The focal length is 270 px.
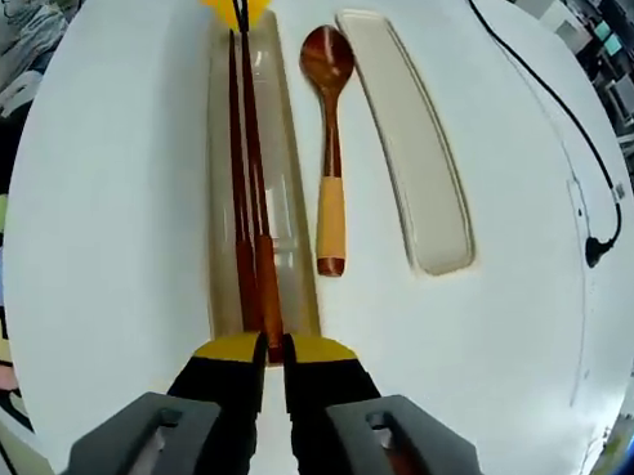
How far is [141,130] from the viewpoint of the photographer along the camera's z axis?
0.147 m

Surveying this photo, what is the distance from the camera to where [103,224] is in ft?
0.437

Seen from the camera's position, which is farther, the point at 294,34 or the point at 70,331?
the point at 294,34

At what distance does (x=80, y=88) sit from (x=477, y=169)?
13.69 inches

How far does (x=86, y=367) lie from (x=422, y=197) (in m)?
0.253

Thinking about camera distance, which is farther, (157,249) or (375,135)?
(375,135)

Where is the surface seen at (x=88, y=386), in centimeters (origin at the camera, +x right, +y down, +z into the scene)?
(-14.6, 10.9, 11.3)

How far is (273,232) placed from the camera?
0.497ft

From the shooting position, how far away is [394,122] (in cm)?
18.0

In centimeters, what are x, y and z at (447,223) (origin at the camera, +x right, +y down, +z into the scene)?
(9.1, -0.8, 17.3)

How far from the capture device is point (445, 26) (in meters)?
0.226

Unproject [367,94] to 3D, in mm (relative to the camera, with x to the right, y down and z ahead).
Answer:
(41, -104, 180)

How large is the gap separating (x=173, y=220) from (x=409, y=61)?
0.231m

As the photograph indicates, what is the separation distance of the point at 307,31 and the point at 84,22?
28.2 cm

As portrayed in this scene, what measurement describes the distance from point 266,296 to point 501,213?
192mm

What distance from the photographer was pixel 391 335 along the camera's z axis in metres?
0.154

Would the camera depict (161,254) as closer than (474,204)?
Yes

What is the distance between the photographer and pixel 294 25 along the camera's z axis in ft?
0.604

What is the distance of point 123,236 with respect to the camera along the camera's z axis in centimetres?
13.5

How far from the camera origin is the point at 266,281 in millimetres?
133

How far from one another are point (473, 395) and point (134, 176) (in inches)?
11.41
